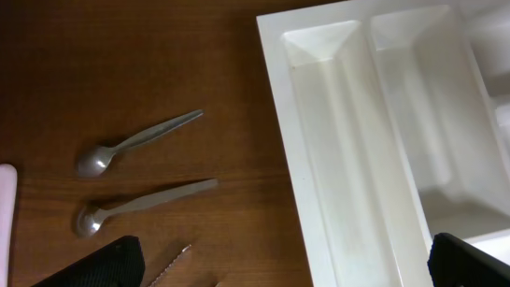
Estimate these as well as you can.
Would you say the pale white plastic handle at (4, 175) is left or right of the gripper?
[a] left
[b] right
a
Right or left: which way to slide the gripper toward the spoon at (93, 162)?
[a] right
[b] left
b
Say the depth of the pale white plastic handle at (4, 175).
[a] 41 cm
[b] 19 cm
[c] 28 cm
[d] 60 cm
c
